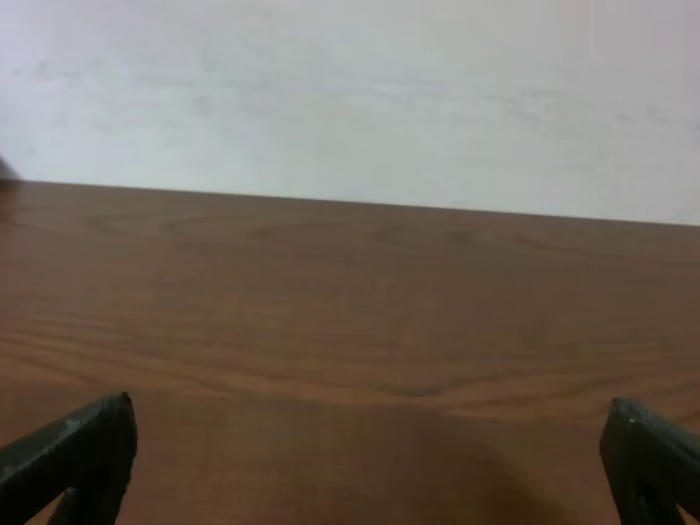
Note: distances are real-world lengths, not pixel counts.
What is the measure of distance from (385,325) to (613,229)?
14.12 inches

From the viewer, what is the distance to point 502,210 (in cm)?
60.6

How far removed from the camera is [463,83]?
0.533 meters

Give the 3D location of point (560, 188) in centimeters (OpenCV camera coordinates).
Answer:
(26.5, -9.2, 58.2)

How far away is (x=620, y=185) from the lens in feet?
1.875

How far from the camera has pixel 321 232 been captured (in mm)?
546

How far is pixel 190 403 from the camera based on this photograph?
0.324m

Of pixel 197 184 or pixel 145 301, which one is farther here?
pixel 197 184

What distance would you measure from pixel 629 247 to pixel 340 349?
0.379 meters

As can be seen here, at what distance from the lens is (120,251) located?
498 millimetres

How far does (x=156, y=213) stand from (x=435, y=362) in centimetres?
39.0

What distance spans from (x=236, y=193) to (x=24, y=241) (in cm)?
24.1

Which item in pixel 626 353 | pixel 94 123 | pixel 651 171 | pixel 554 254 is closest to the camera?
pixel 626 353

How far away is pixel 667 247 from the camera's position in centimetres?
53.8

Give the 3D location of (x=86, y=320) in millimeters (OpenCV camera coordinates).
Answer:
(-217, 48, 399)

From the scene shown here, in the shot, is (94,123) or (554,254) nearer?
(554,254)

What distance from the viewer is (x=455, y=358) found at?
0.368 m
